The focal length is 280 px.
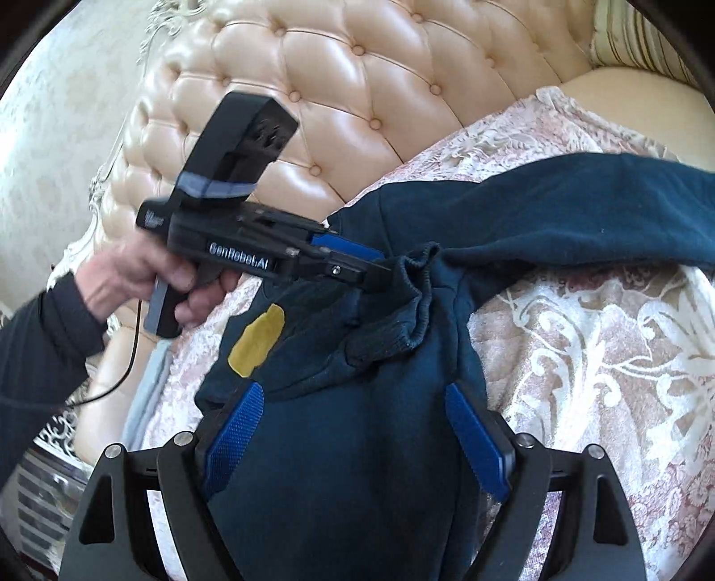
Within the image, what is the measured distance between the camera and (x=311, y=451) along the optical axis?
4.99 inches

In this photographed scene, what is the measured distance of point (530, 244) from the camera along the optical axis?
4.16 inches

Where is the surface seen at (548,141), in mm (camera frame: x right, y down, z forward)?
(185, -157, 177)

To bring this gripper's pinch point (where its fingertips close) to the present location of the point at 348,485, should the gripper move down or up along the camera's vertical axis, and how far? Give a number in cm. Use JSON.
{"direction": "down", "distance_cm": 4.4}

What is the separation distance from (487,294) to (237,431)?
0.128m

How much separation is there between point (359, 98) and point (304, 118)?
0.098 metres

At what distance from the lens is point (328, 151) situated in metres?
0.427

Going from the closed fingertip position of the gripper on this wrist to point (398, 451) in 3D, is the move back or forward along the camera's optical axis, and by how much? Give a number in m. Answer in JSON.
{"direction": "back", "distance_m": 0.027}

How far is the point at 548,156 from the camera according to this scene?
0.543 ft

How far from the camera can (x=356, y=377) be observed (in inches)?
5.69

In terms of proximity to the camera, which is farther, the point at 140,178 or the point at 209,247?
the point at 140,178

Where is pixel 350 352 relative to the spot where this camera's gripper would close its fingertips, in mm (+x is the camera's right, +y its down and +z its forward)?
(-3, -13, 13)

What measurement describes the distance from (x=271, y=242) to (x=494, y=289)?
0.116m

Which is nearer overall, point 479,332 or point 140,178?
point 479,332

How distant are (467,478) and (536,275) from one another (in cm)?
9.8

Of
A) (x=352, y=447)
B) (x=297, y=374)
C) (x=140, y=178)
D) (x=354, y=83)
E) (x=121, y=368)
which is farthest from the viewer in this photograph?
(x=121, y=368)

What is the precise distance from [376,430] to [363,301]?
3.05 inches

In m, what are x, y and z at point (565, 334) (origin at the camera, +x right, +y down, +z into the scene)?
(0.086, 0.012, 0.087)

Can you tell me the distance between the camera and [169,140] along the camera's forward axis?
39.3 centimetres

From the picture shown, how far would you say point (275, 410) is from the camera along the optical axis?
16.2 centimetres

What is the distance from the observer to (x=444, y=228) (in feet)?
0.572

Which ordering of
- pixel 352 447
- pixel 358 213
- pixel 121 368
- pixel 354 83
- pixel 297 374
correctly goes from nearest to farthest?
pixel 352 447
pixel 297 374
pixel 358 213
pixel 354 83
pixel 121 368

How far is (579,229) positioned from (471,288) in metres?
0.067

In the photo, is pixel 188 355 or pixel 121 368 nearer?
pixel 188 355

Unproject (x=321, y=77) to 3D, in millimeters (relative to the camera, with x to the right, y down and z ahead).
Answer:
(-52, -371, 330)

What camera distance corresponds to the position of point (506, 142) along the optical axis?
0.221m

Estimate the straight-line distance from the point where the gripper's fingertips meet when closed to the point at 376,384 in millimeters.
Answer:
10
